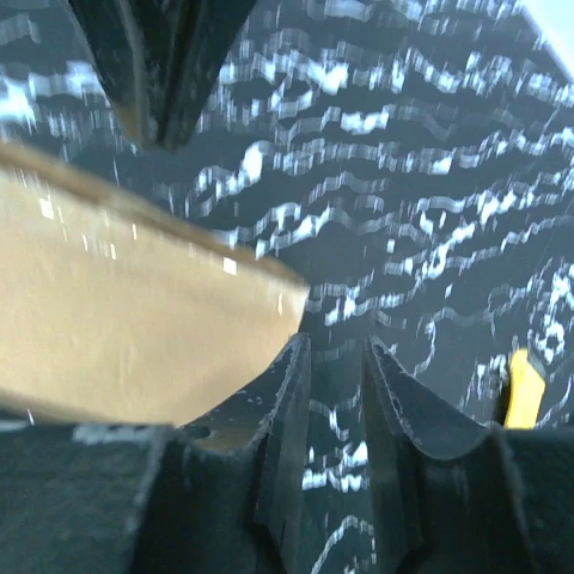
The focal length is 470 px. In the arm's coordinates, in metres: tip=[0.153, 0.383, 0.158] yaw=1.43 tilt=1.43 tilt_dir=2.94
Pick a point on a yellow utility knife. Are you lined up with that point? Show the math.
Yellow utility knife: pixel (526, 370)
Spot straight below the gripper: (232, 447)
Gap right in the image ≈ 0.222 m
Gap up in the image ≈ 0.076 m
Image right, in the arm's axes = (cos(yaw), sin(yaw)) = (cos(1.43), sin(1.43)) = (0.140, 0.990)
Image up, in the arm's axes = (-sin(yaw), cos(yaw)) = (-0.990, 0.140)
Move = gap right × image right + gap up × image up = 0.222 × (0.140, 0.990) + 0.076 × (-0.990, 0.140) = (-0.044, 0.230) m
New position = tip + move = (0.153, 0.383) + (-0.044, 0.230) = (0.109, 0.613) m
Length of the move = √((-0.044)² + 0.230²) = 0.234 m
Lined up (within 0.02 m)? 0.234 ≥ 0.02, so no
